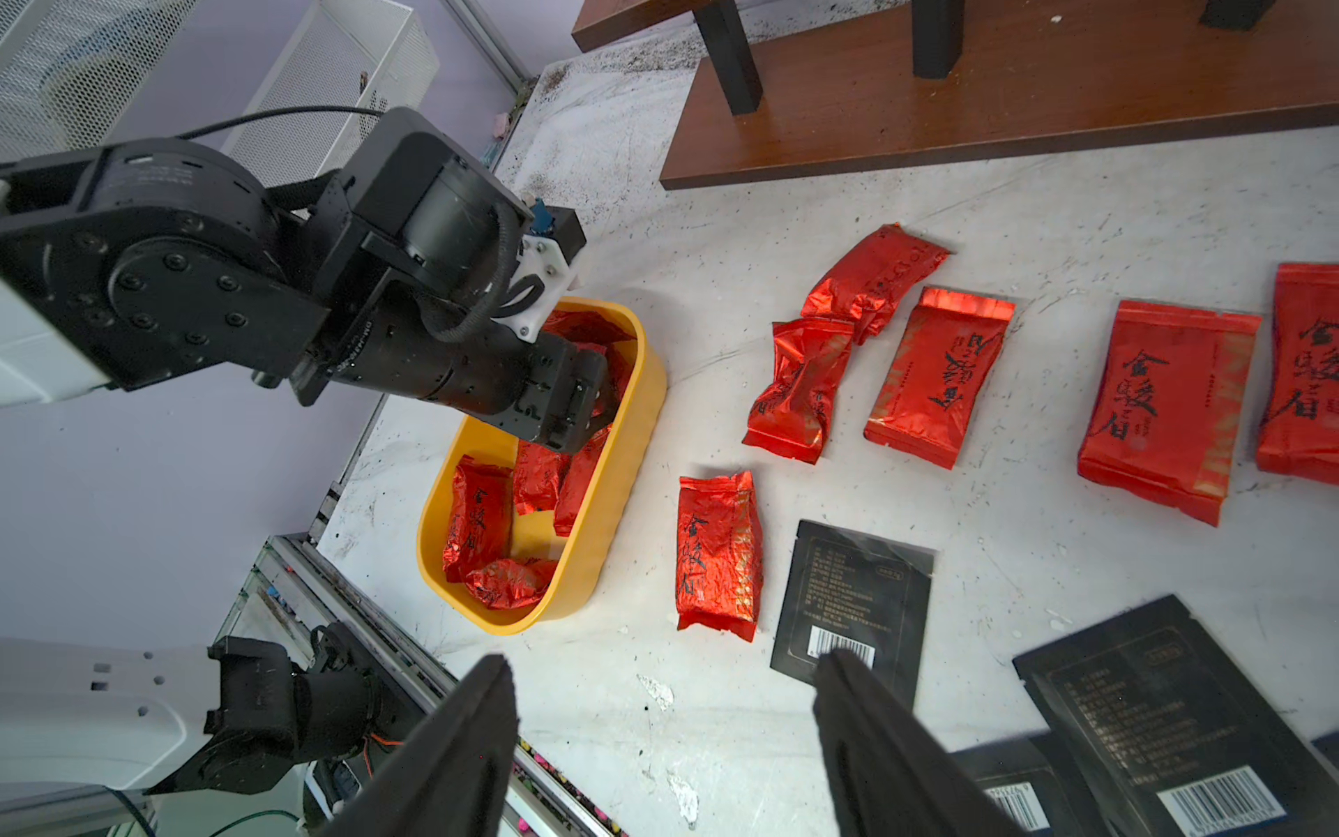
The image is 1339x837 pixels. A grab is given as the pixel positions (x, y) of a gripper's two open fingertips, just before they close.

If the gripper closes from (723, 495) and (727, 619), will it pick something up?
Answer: No

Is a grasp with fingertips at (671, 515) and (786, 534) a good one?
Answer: Yes

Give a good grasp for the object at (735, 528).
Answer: [[674, 557], [781, 557]]

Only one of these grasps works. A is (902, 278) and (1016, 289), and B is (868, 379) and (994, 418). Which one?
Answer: B

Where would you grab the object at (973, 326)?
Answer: [[879, 370], [998, 386]]

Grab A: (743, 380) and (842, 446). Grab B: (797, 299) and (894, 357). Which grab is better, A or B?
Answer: B

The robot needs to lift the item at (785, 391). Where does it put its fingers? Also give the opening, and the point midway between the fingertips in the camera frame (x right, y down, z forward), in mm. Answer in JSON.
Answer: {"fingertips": [[791, 316], [878, 361]], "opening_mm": 73, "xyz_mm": [123, -48, 338]}

